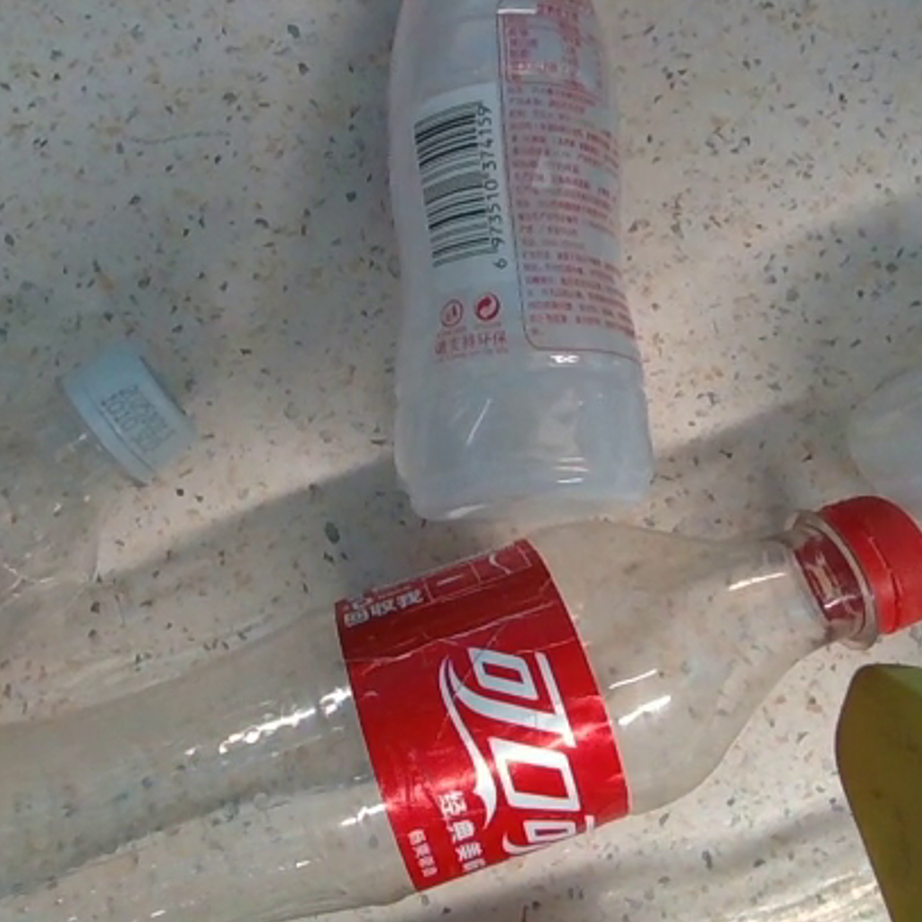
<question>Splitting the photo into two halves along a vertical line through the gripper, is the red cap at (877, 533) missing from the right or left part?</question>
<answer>left</answer>
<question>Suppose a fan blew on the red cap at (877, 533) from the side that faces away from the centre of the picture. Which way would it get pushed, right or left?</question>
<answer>left</answer>
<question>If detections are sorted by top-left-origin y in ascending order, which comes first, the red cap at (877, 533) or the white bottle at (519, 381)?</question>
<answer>the white bottle</answer>
